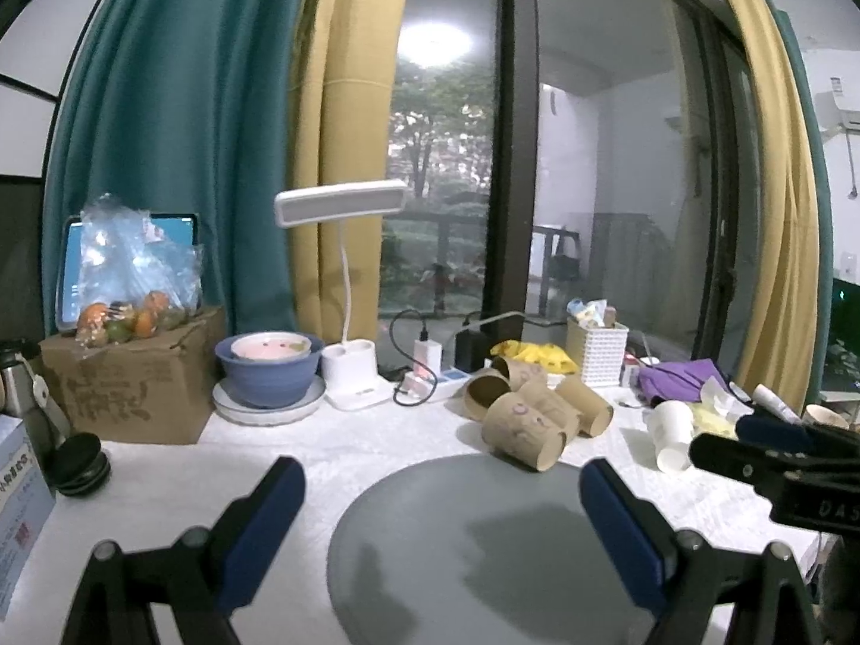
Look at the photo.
Q: How long is the brown paper cup seen at 516,428 please?
A: It measures roughly 0.099m.
Q: how wide would u say the brown paper cup seen at 516,428 is
A: 0.060m
Q: I need to know which is nearer the camera, the white holder seen at 353,382 or the brown paper cup seen at 516,428.
A: I'd say the brown paper cup.
Q: how far away is the white holder seen at 353,382 from the brown paper cup seen at 516,428
A: Approximately 0.277m.
